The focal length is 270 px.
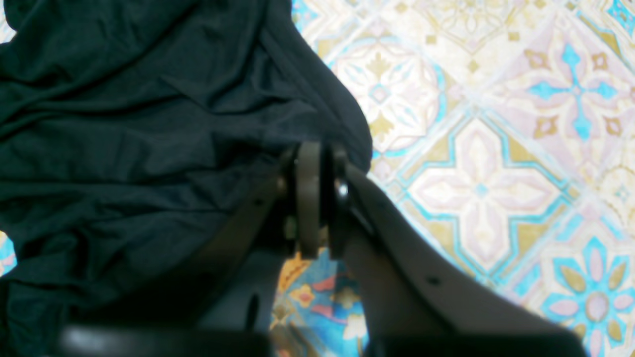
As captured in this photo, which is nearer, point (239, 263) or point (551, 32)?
point (239, 263)

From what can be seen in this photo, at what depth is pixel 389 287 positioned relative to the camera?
2.70 inches

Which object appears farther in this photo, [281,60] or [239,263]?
[281,60]

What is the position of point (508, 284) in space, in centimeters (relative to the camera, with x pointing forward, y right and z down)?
(15.4, 11.0, 6.0)

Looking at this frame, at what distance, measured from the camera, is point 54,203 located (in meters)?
0.16

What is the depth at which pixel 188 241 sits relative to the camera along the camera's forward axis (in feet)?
0.50

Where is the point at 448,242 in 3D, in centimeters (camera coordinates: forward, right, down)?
(16.1, 7.8, 3.7)

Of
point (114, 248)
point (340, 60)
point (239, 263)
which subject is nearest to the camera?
point (239, 263)

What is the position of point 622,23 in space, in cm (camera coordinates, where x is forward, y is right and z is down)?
(17.5, 20.3, -10.3)

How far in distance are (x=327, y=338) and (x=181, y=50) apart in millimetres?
198

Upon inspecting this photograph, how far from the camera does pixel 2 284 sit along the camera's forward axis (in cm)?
14.9

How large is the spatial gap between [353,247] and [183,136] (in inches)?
4.93

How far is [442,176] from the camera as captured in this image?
0.17 m

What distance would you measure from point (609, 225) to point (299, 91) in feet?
0.65

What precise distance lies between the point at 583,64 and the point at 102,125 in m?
0.30

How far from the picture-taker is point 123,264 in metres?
0.15

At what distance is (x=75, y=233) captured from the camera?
0.513ft

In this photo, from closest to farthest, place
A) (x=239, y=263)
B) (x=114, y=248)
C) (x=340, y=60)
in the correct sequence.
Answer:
(x=239, y=263) < (x=114, y=248) < (x=340, y=60)

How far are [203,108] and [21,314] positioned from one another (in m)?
0.15

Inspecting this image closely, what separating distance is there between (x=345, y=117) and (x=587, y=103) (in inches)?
6.05

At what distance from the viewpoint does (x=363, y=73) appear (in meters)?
0.19

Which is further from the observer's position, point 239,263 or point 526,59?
point 526,59

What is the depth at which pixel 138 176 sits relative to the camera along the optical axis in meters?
0.16
